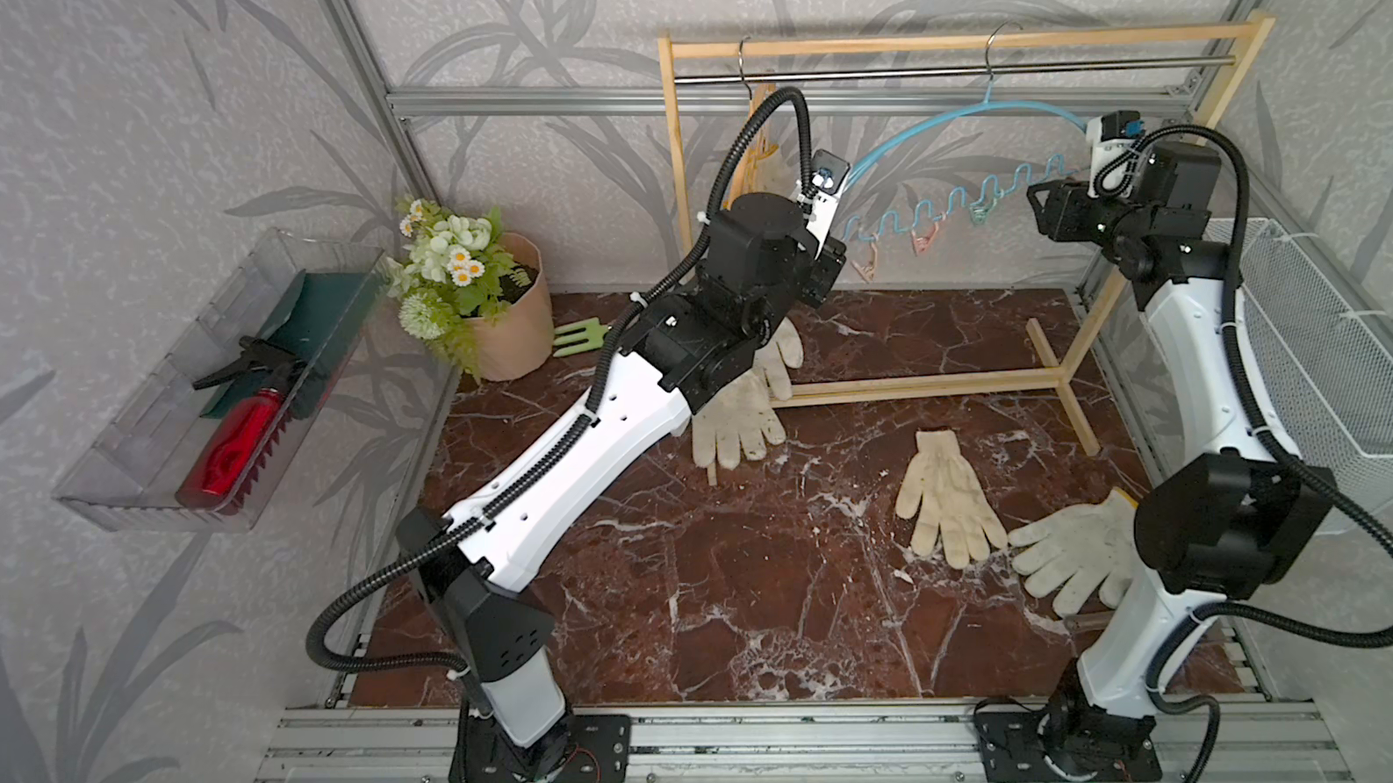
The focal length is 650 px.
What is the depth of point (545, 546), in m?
0.458
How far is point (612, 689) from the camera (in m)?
0.797
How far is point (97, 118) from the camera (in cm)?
56.2
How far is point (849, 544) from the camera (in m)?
0.915
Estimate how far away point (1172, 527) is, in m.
0.511
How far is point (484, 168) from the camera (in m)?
1.066
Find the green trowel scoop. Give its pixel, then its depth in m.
(309, 326), 0.751 m
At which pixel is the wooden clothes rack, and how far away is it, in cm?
(1256, 25), 63.9 cm
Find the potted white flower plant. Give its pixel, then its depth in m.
(477, 289), 0.890 m
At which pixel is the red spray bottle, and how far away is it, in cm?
(240, 441), 60.8 cm
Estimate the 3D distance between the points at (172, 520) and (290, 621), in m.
0.316
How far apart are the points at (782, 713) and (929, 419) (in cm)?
48.7
